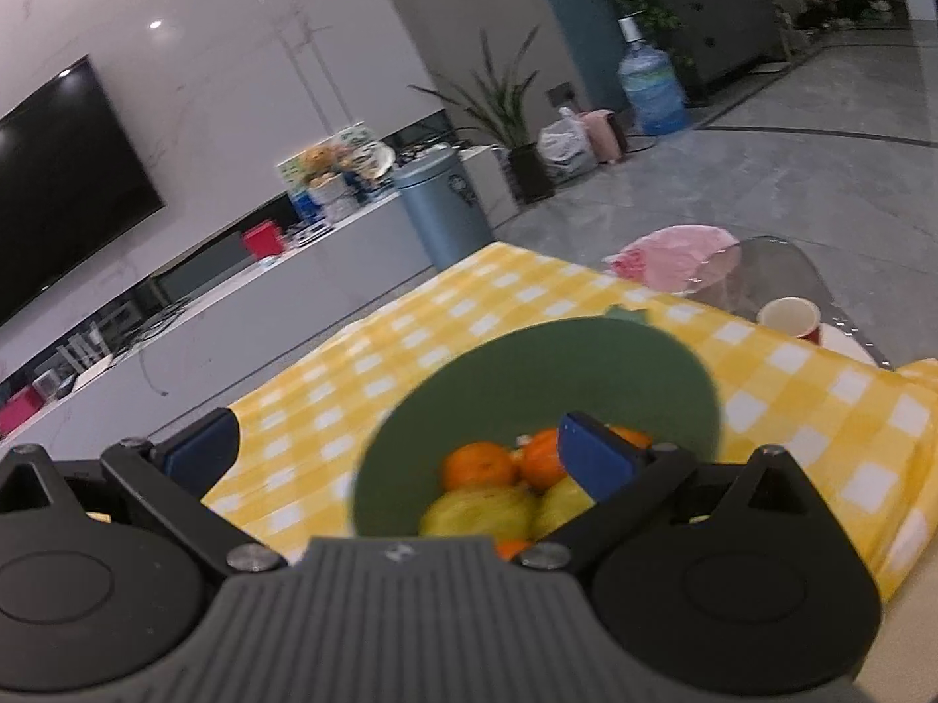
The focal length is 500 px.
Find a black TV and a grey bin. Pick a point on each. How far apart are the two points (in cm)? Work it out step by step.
Black TV: pixel (52, 183), depth ≈ 150.6 cm
Grey bin: pixel (442, 204), depth ≈ 156.9 cm
Gap across the image ≈ 144.7 cm
Depth gap = 156.9 − 150.6 = 6.3 cm
Distance = √(gap across the image² + depth gap²) = √(144.7² + 6.3²) = 144.8 cm
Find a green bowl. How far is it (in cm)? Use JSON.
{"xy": [612, 369], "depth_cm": 27.7}
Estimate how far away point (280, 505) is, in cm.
38.7
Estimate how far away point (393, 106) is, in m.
1.931
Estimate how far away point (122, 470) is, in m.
0.073
